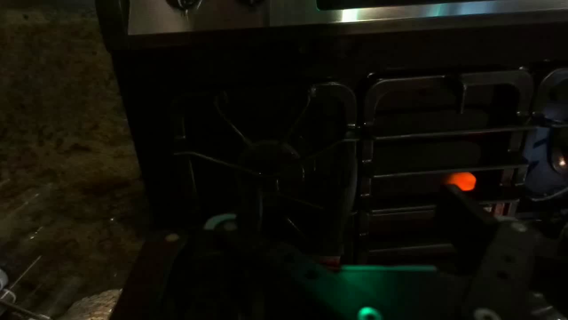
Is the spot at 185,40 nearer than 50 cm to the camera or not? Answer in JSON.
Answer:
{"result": true}
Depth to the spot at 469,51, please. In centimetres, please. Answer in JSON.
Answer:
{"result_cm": 26.4}
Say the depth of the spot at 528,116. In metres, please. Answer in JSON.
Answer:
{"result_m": 0.287}
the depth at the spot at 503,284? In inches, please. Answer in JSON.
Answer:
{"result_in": 3.1}
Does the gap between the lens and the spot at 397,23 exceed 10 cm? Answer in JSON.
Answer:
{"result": true}
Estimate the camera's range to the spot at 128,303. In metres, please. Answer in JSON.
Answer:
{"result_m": 0.080}
